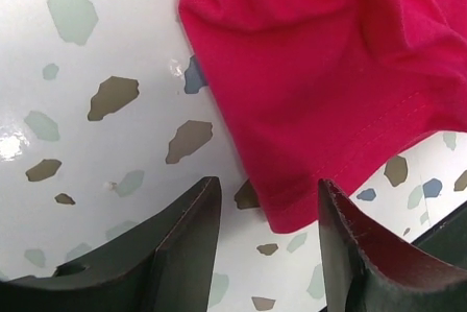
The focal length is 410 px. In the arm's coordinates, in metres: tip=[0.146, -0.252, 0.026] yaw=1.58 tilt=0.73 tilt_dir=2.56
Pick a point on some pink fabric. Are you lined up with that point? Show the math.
Pink fabric: pixel (361, 3)
Going straight down, the gripper lands at: (255, 175)
Gap right in the picture ≈ 0.034 m
Gap up in the picture ≈ 0.065 m
Picture right, in the arm's axes = (cos(yaw), sin(yaw)) = (cos(1.58), sin(1.58)) = (-0.009, 1.000)
Picture up, in the arm's axes = (-sin(yaw), cos(yaw)) = (-1.000, -0.009)
Move = gap right × picture right + gap up × picture up = 0.034 × (-0.009, 1.000) + 0.065 × (-1.000, -0.009) = (-0.065, 0.033) m
Goal = tip + move = (0.146, -0.252) + (-0.065, 0.033) = (0.081, -0.219) m
Length of the move = √((-0.065)² + 0.033²) = 0.073 m
Lined up (within 0.02 m)? 0.073 ≥ 0.02, so no
